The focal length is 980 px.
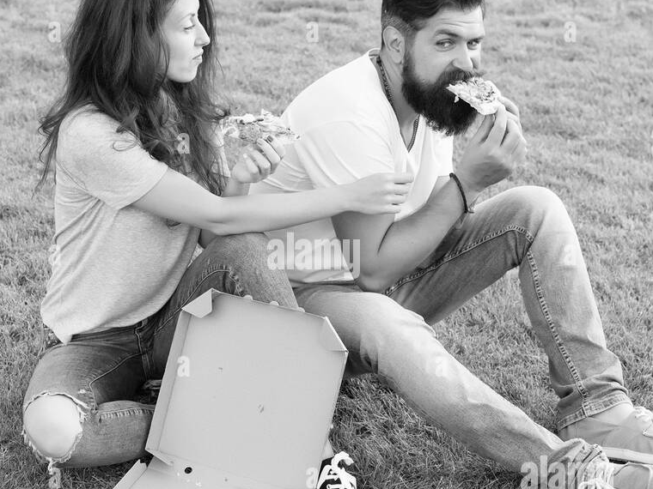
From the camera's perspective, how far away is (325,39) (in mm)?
8078

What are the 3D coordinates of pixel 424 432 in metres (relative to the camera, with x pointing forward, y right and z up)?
(3.65, 0.37, -0.71)

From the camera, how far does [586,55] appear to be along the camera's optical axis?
7845mm

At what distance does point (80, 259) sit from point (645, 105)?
4.77 metres

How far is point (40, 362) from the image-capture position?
132 inches

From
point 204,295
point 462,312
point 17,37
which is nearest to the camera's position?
point 204,295

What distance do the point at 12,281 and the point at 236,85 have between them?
9.57 ft

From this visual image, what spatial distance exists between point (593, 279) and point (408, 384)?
191 cm

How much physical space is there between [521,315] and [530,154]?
200 cm

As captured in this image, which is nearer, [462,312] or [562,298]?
[562,298]

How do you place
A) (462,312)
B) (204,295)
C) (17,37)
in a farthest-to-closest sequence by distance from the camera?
1. (17,37)
2. (462,312)
3. (204,295)

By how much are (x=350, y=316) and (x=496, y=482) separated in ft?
2.54

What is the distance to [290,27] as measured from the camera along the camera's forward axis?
27.4 ft

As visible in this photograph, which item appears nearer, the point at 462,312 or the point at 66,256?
the point at 66,256

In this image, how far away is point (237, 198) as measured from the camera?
3253mm

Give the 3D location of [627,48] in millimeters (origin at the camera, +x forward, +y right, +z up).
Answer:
(7979, 2417, 1572)

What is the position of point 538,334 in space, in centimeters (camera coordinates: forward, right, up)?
(358, 78, -33)

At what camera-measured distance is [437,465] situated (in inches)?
136

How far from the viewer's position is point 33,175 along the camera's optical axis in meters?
5.64

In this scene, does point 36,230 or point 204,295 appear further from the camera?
point 36,230

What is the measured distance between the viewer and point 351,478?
10.7 feet

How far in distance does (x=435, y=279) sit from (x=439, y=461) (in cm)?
68

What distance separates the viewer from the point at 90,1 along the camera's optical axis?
10.7ft
